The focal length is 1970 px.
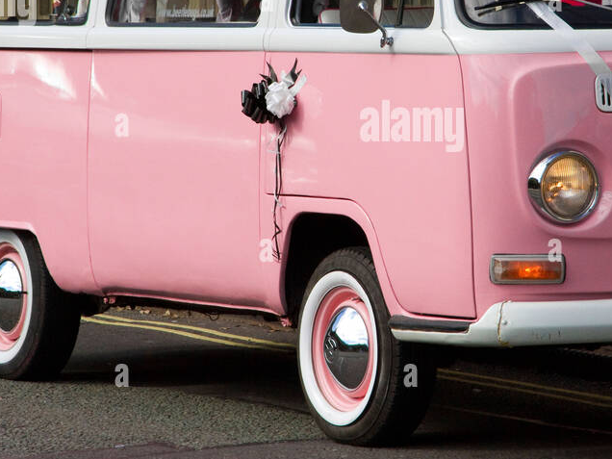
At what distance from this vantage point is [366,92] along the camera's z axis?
7.25 m

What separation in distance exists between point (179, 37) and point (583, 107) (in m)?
1.96

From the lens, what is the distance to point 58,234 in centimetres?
872

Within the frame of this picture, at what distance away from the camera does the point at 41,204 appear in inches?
347

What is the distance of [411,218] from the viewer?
7.10 m

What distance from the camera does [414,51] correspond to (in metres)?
7.06

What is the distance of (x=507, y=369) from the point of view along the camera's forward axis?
9.36 metres

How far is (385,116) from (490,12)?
546mm

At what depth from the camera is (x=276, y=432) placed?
7.90m

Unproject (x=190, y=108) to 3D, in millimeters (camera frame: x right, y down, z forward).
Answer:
(-471, -493, 8022)

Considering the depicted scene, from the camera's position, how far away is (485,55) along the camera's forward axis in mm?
6844

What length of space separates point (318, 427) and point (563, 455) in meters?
1.03

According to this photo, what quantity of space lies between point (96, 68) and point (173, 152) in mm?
637

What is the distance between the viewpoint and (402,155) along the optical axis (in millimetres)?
7096

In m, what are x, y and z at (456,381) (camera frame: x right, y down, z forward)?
(0.70, 0.70, 9.11)

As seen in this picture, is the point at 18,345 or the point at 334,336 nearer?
the point at 334,336

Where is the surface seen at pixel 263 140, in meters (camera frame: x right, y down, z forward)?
(-0.17, -0.35, 7.69)

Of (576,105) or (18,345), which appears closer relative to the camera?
(576,105)

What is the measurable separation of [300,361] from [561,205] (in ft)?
4.66

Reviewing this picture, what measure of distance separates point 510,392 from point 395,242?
188 cm
